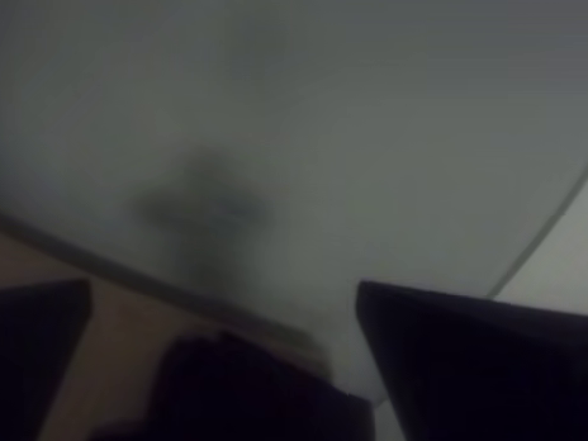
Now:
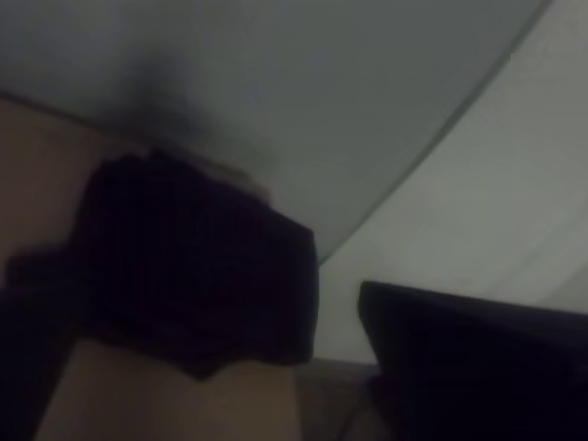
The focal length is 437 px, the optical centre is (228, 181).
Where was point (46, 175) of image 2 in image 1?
[119, 352]
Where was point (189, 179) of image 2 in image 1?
[257, 361]
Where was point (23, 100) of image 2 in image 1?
[90, 257]
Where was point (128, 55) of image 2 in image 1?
[196, 225]
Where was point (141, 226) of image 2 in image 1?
[212, 409]
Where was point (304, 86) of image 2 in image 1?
[366, 254]
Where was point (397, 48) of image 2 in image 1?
[456, 213]
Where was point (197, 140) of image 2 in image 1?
[260, 302]
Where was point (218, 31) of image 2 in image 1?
[285, 206]
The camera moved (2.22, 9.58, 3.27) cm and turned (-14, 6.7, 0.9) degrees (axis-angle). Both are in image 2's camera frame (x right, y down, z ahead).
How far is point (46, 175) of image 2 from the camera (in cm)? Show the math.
In image 1: (119, 352)
Lens distortion: too large to triangulate
Estimated depth ≈ 47.9 cm
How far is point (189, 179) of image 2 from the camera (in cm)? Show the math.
In image 1: (257, 361)
Lens distortion: too large to triangulate
Estimated depth ≈ 51.6 cm
